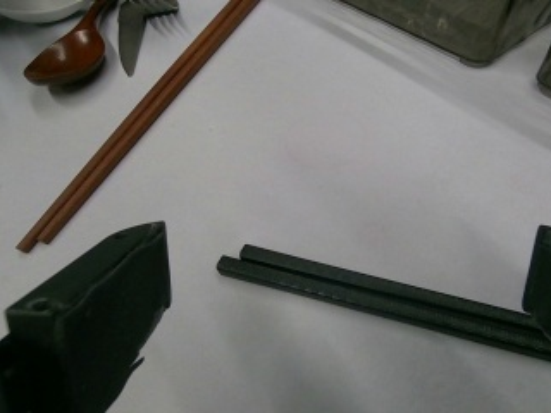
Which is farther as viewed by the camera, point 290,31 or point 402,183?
point 290,31

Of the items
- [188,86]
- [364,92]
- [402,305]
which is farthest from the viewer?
[188,86]

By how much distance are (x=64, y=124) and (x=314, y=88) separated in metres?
0.14

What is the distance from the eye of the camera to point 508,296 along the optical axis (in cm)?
12.2

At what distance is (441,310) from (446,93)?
11.8cm

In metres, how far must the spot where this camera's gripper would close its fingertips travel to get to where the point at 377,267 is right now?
0.04

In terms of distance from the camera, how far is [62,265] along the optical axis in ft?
0.53

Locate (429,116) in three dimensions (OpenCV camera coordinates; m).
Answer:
(0.076, -0.045, 0.179)

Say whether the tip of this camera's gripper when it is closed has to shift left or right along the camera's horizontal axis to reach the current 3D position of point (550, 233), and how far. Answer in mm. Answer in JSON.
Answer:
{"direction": "right", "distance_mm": 39}

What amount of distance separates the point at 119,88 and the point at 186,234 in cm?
12.4

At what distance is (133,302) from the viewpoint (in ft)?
0.25

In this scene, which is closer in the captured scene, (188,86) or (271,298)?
(271,298)

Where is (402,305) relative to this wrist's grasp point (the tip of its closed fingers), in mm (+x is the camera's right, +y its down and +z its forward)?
(24, 25, 13)

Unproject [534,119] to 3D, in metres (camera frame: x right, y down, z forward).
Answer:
(0.122, -0.041, 0.166)

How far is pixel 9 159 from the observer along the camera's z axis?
0.687 ft

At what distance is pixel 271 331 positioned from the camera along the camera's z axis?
0.13m

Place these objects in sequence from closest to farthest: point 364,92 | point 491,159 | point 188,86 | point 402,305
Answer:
1. point 402,305
2. point 491,159
3. point 364,92
4. point 188,86

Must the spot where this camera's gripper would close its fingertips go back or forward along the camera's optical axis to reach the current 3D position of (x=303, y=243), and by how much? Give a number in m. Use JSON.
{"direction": "forward", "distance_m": 0.038}

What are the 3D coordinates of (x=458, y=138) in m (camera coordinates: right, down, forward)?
(0.085, -0.032, 0.167)

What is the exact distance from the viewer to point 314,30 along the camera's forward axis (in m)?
0.24

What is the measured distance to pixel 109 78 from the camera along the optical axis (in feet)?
0.80

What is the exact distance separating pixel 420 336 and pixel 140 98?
195 mm

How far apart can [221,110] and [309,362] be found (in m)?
0.14

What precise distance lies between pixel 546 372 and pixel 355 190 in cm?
9.2

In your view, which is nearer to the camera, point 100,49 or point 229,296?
point 229,296

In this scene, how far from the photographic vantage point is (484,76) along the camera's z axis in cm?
18.9

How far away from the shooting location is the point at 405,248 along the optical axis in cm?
13.9
